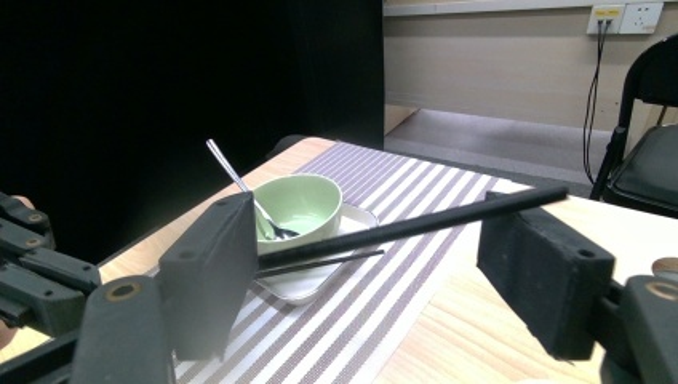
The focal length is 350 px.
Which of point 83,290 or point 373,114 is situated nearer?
point 83,290

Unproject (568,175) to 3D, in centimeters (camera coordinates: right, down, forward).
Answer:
(98.0, -6.7, 146.9)

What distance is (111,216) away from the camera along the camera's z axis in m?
1.060

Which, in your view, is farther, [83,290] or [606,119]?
[606,119]

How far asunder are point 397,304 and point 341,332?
0.059 meters

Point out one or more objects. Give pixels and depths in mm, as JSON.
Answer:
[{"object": "chopstick", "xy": [414, 226], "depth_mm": 85}, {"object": "green bowl", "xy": [299, 205], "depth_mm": 431}, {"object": "spoon", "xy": [231, 172], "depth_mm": 409}, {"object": "white plate", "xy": [304, 284], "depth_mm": 366}]

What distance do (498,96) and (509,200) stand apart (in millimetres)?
1572

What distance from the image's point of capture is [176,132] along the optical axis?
116.2cm

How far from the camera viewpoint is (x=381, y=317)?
0.321 meters

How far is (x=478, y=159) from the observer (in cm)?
169.3

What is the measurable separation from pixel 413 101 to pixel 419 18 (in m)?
0.389

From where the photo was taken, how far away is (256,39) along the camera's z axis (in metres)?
1.328

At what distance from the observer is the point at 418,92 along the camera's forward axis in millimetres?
1703

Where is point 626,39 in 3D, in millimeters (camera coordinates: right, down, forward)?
(905, -477, 1085)

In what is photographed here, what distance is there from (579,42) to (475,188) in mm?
1085

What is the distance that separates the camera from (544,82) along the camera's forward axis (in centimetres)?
131.5

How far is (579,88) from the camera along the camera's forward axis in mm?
1247

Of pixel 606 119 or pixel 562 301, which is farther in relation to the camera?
pixel 606 119
